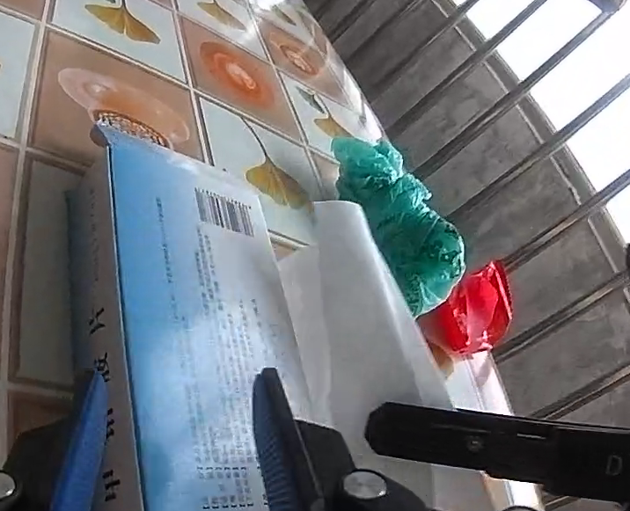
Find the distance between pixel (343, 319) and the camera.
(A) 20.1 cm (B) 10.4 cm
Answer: A
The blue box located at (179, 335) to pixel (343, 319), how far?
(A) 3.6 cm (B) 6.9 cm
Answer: B
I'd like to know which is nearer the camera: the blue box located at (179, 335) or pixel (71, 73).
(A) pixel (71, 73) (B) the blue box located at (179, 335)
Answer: B
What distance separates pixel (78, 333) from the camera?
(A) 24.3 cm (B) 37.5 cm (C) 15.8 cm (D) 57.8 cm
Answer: C
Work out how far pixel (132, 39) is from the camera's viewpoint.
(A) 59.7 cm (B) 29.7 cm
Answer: B
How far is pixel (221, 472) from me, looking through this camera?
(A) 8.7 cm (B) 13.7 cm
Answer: B
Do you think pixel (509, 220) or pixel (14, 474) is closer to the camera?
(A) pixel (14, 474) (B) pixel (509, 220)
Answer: A
